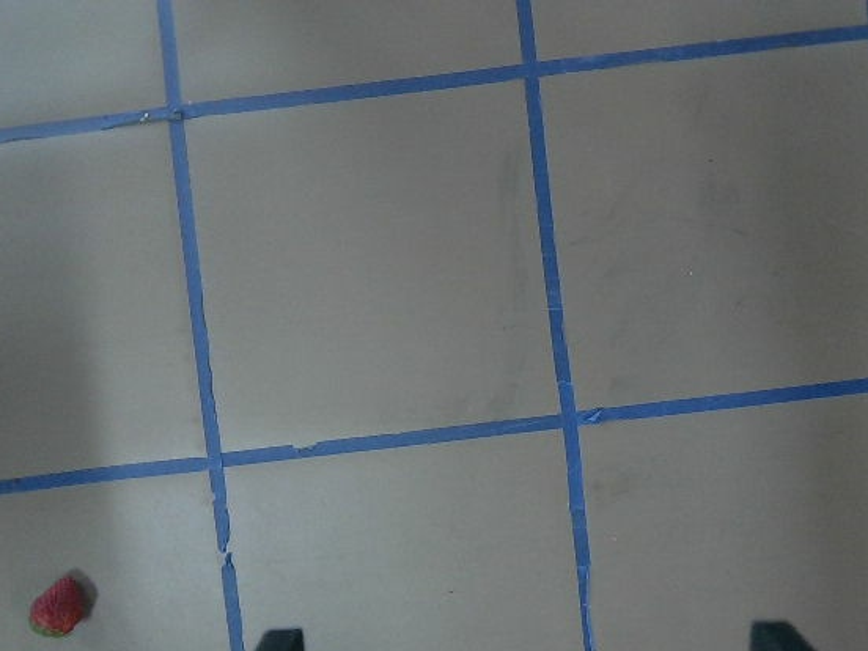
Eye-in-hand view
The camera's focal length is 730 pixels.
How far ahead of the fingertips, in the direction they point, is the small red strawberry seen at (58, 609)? 301 millimetres
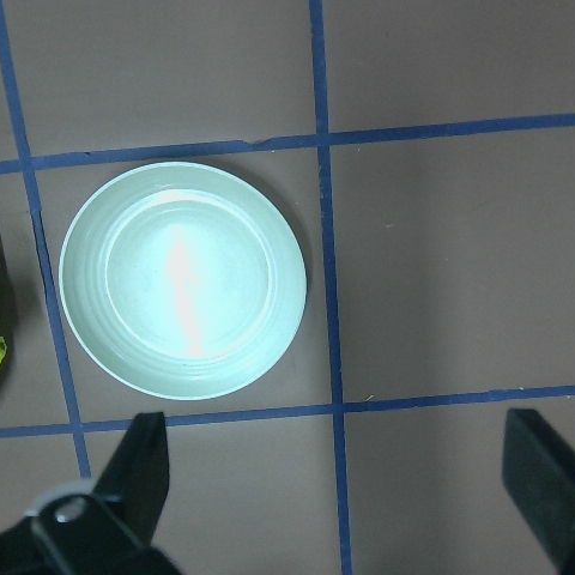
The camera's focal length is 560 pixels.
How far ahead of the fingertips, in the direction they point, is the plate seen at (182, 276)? 308 millimetres
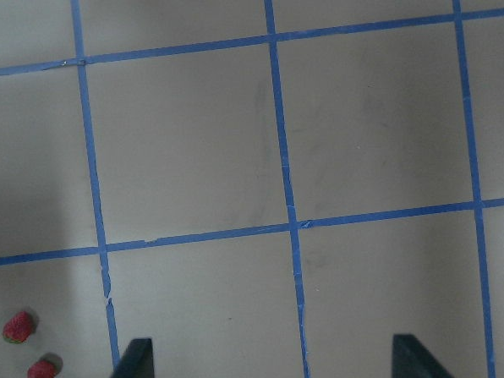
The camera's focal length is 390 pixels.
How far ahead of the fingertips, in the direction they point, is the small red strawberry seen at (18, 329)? 300 millimetres
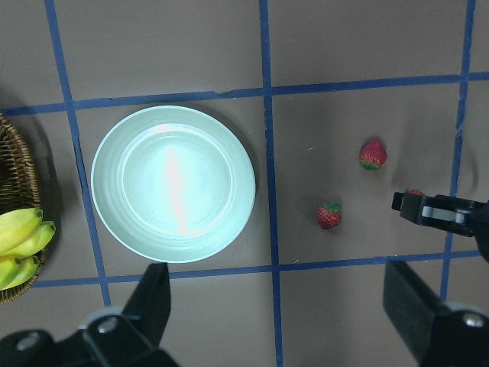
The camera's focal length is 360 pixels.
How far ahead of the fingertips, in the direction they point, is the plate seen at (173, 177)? 290 millimetres
